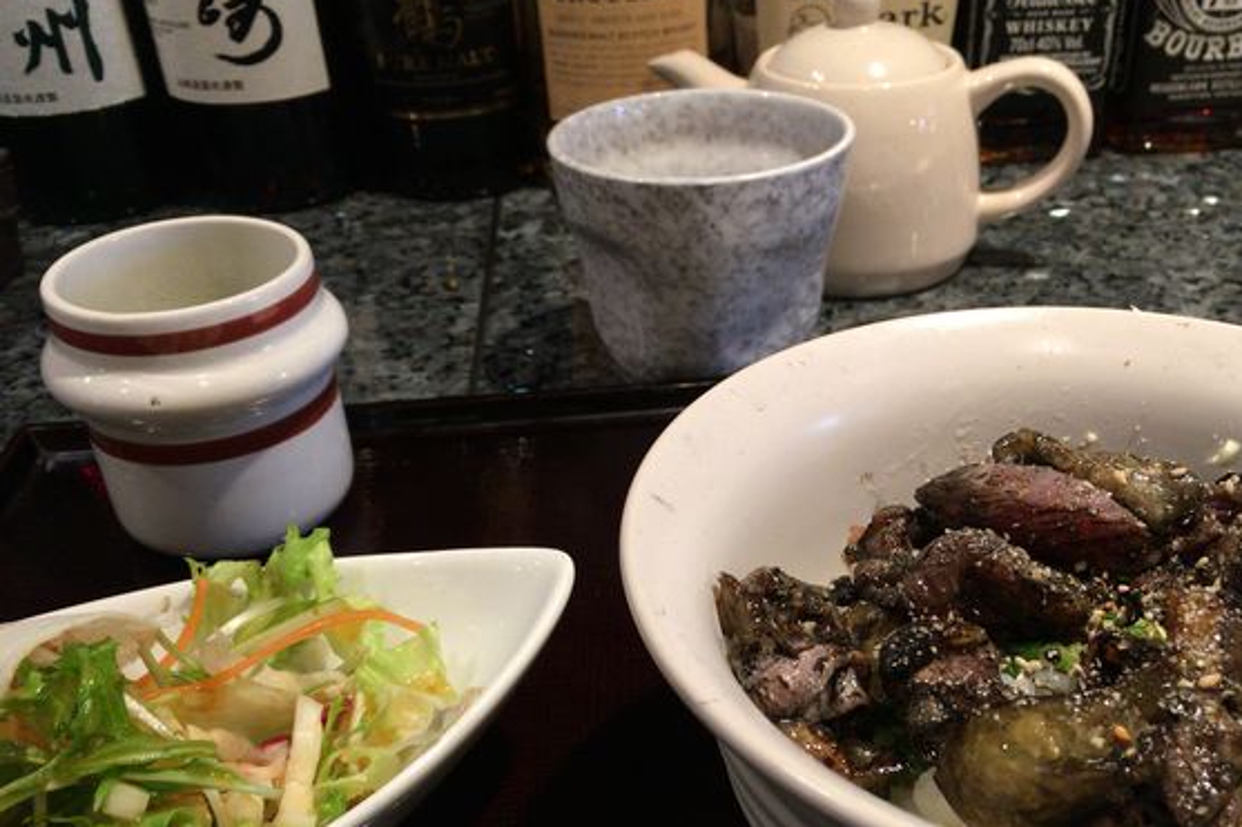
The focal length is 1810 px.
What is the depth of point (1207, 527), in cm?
41.8
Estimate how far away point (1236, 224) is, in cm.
69.1
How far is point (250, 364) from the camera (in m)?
0.474
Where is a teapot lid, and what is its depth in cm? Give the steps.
Pixel: (857, 45)
Opposite edges: (770, 54), (930, 43)
Size in pixels = √((930 − 770)² + (54 − 43)²) = 160 px
Physical size ≈ 5.3 cm
Depth = focal length × physical size ÷ size in pixels = 1810 × 5.3 ÷ 160 = 60.0 cm
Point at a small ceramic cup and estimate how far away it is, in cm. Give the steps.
Pixel: (201, 377)
Opposite edges: (139, 226), (273, 542)
Size in pixels = √((273 − 139)² + (542 − 226)²) = 343 px
Physical size ≈ 9.2 cm
Depth = focal length × physical size ÷ size in pixels = 1810 × 9.2 ÷ 343 = 48.5 cm
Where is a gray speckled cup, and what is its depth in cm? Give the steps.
Pixel: (701, 221)
Opposite edges: (645, 377), (750, 90)
Size in pixels = √((750 − 645)² + (377 − 90)²) = 306 px
Physical size ≈ 9.3 cm
Depth = focal length × physical size ÷ size in pixels = 1810 × 9.3 ÷ 306 = 55.0 cm
